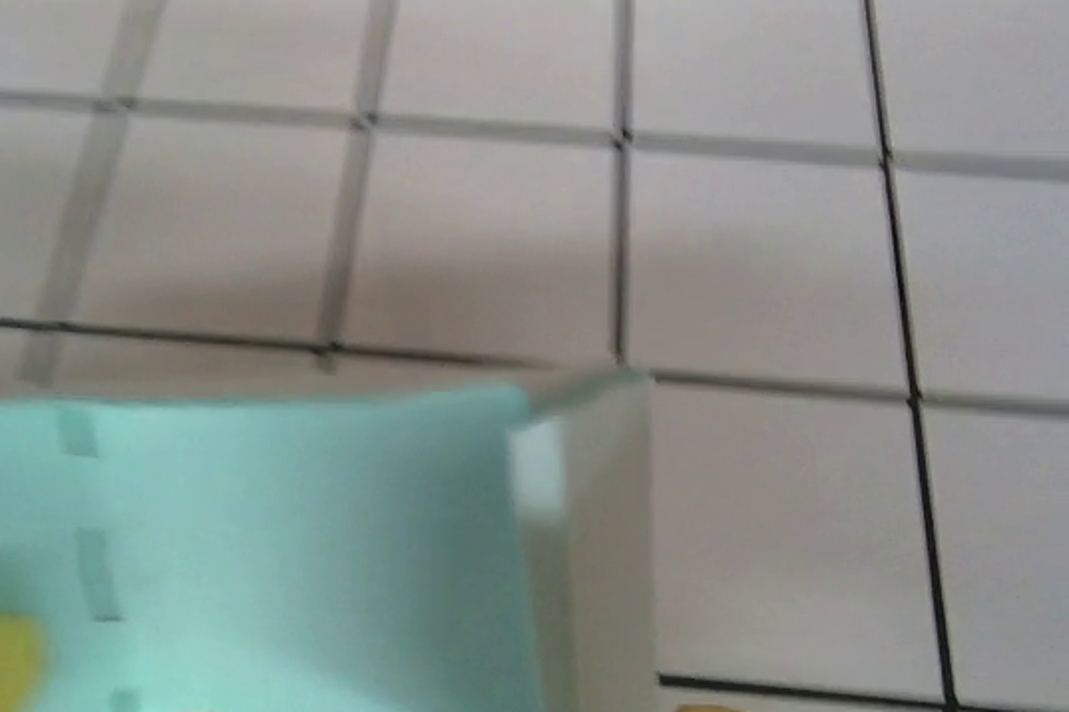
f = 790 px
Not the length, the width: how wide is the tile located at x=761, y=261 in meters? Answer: ~0.093 m
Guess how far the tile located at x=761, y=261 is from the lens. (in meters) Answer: ~0.283 m
